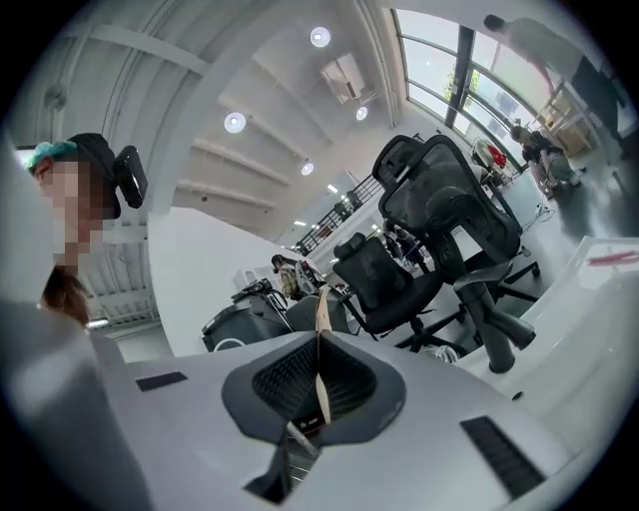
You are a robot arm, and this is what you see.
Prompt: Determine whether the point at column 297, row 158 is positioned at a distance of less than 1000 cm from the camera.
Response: yes

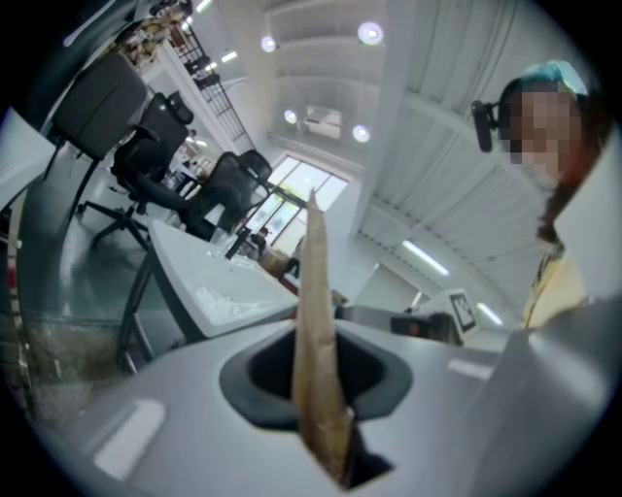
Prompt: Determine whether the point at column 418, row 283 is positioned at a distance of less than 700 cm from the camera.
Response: yes

